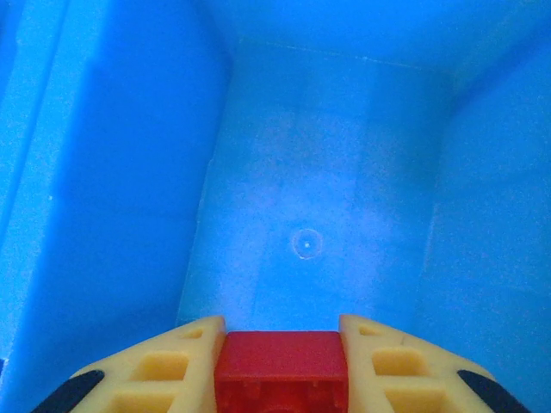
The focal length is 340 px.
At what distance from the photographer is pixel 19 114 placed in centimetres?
8.6

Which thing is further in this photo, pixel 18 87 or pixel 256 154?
pixel 256 154

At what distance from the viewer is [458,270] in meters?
0.146

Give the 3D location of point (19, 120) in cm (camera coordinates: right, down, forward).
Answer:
(-6.7, -2.3, 8.6)

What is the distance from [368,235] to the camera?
18.3 centimetres

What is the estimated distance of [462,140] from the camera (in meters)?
0.164

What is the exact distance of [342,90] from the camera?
19.1cm

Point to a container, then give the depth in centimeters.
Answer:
(129, 172), 11.5 centimeters

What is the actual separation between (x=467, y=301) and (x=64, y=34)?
0.164m

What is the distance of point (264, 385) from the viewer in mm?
72

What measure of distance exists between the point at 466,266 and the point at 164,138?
5.34 inches

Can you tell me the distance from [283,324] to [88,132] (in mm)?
135

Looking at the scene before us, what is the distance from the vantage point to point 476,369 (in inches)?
2.47

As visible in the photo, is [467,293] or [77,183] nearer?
[77,183]

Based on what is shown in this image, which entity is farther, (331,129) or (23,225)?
(331,129)

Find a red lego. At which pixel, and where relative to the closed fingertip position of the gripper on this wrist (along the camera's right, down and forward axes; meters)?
(281, 370), offset (0.000, -0.001, -0.023)

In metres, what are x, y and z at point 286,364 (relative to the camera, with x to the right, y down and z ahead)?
(0.002, 0.034, 0.072)

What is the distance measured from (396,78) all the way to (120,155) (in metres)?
0.154

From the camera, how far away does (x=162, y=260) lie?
15.3cm
